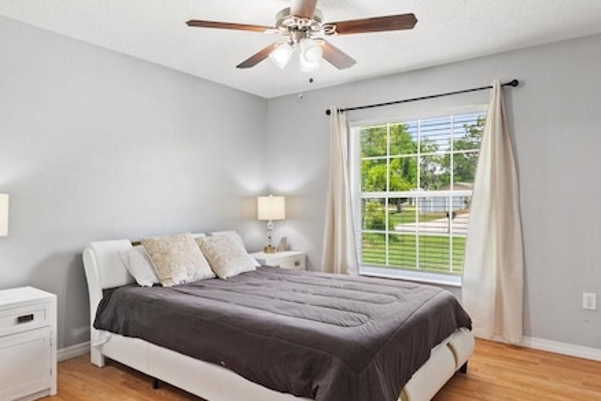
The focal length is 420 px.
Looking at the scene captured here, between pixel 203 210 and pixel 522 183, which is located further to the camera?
pixel 203 210

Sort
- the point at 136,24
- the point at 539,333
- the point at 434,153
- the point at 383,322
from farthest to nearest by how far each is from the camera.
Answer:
the point at 434,153 > the point at 539,333 > the point at 136,24 > the point at 383,322

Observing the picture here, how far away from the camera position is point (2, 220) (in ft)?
8.12

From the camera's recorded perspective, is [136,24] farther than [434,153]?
No

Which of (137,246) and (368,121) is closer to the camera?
(137,246)

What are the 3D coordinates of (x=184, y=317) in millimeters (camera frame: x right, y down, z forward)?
(-713, 716, 2533)

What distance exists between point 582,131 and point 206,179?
3.38 metres

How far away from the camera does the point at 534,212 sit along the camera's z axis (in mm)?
3590

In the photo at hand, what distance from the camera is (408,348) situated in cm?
221

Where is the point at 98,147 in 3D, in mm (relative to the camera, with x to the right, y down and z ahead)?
(-1706, -446, 3419)

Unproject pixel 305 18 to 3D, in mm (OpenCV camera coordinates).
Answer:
(23, -1035, 2367)

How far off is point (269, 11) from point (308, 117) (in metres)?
2.13

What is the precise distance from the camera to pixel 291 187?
5027 mm

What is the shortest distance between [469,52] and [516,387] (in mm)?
2656

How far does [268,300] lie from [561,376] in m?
2.12

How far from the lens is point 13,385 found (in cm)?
245

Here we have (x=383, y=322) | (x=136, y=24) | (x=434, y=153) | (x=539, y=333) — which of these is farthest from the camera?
(x=434, y=153)

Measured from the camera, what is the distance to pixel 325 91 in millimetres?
4775

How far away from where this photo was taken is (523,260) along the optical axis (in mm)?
3613

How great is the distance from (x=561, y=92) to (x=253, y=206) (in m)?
3.22

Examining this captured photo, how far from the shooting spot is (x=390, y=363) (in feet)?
6.65

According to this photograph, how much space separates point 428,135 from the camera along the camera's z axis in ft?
13.9

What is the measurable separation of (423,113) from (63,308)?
3637 mm
